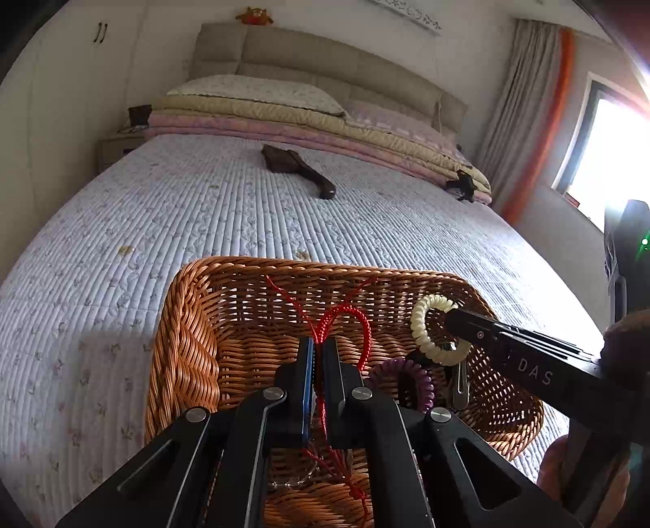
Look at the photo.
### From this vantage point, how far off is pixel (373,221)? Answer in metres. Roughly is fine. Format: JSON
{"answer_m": 0.45}

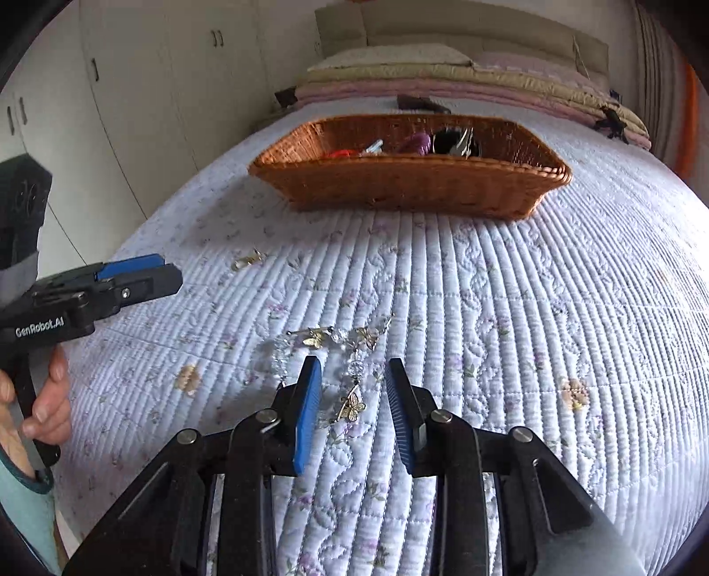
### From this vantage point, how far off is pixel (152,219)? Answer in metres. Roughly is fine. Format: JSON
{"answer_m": 0.35}

